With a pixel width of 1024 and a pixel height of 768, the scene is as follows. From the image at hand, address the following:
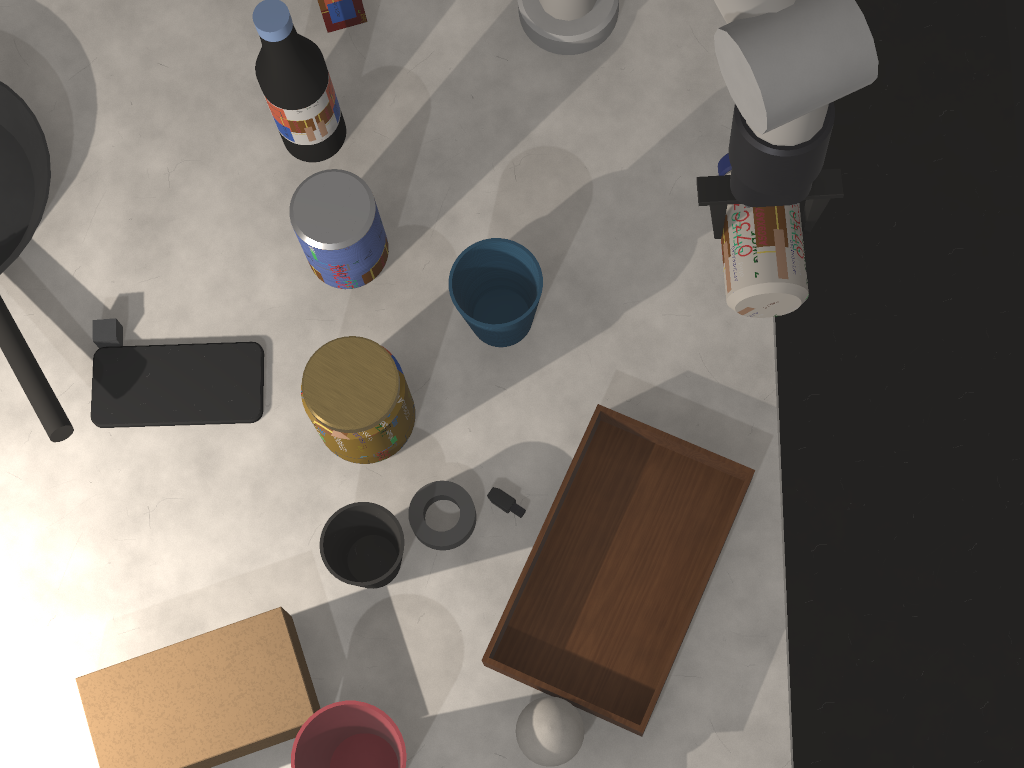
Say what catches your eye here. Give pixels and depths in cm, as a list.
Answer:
- phone [177,385]: 161.8 cm
- block [107,333]: 161.8 cm

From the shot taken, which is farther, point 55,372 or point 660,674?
point 55,372

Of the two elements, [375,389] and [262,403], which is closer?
[375,389]

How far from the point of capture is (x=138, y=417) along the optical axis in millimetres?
1612

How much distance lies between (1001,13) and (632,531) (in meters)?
1.212

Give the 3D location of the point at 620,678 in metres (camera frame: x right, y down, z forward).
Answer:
(0.091, 0.248, 1.534)

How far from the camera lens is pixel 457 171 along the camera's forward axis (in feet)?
5.484

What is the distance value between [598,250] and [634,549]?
27.6cm

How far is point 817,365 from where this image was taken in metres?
2.322

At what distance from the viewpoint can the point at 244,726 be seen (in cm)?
148.4

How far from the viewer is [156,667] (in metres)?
1.501

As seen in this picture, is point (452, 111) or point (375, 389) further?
point (452, 111)

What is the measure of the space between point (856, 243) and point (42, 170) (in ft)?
3.694

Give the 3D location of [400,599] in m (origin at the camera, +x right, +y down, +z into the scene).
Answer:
(-0.096, 0.185, 1.564)

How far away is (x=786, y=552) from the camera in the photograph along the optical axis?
225.8 cm

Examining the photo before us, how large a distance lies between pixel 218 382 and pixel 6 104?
0.335m

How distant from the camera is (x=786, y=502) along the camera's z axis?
227.5 centimetres

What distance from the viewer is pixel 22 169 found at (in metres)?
1.688
